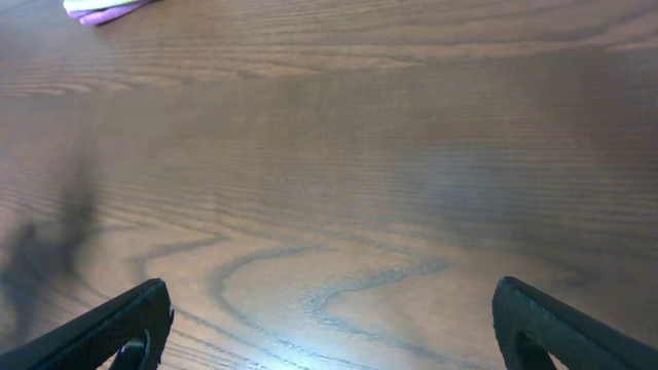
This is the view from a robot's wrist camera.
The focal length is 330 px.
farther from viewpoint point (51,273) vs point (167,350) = point (51,273)
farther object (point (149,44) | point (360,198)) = point (149,44)
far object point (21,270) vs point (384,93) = point (21,270)
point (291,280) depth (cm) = 27.6
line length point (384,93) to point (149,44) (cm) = 35.3
